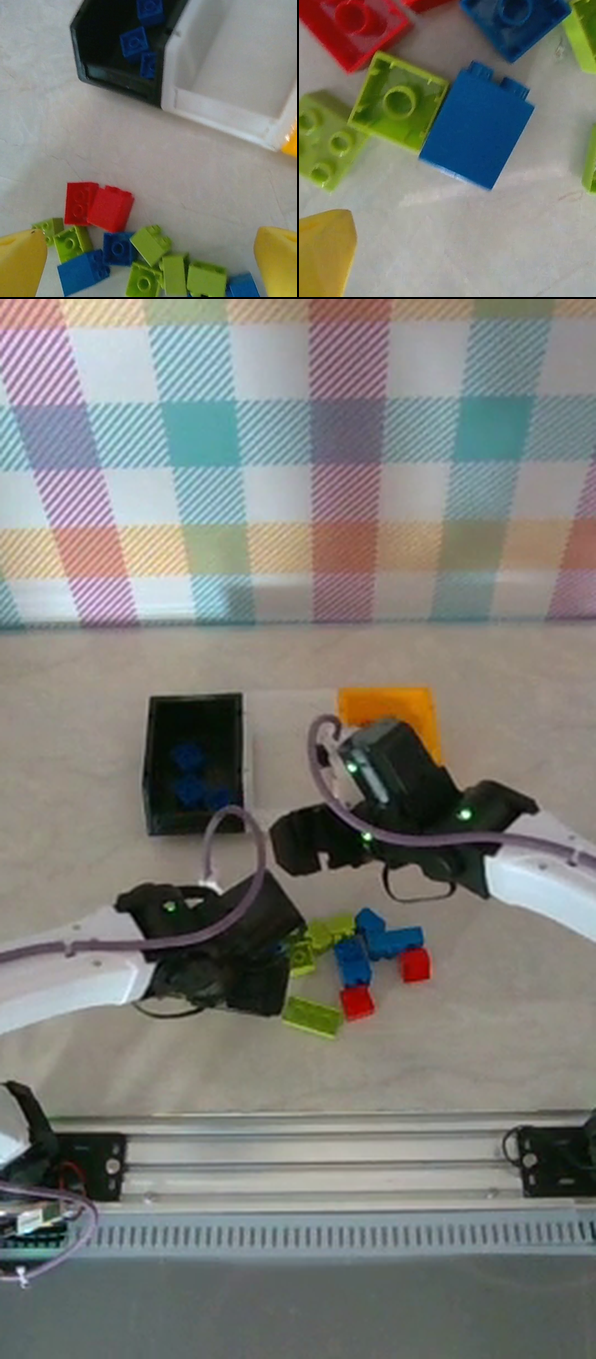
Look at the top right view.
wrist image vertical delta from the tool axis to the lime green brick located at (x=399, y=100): 15 millimeters up.
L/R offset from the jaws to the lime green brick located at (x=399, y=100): 32 millimeters to the left.
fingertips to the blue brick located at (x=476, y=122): 41 millimeters.
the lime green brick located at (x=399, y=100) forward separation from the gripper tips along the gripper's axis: 53 millimeters.
